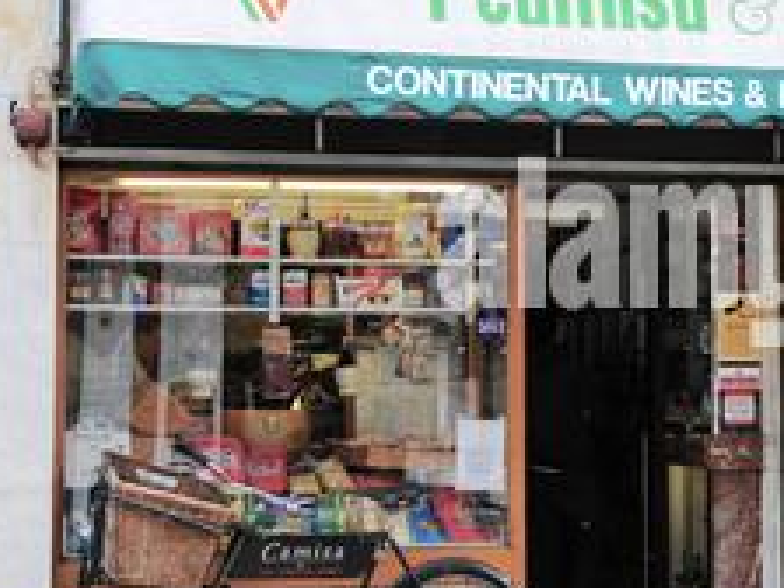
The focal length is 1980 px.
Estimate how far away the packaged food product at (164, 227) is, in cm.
884.4
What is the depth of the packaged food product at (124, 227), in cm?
878.1
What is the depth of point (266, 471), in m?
9.04
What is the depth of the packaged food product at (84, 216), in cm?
871.1
